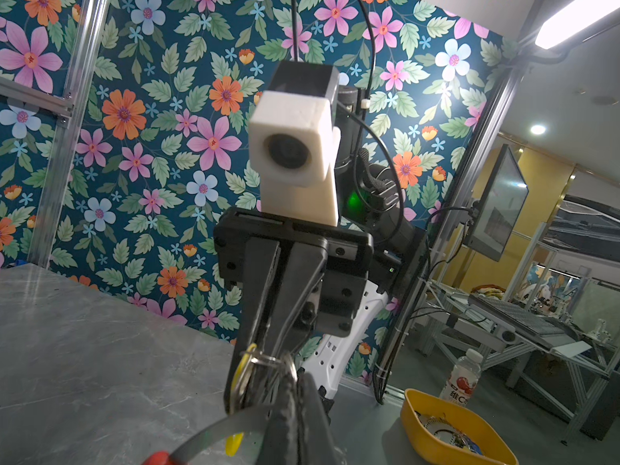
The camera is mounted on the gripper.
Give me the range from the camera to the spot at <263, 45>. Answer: 674 mm
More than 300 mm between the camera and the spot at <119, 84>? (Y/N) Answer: Y
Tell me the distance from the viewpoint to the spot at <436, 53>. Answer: 676 mm
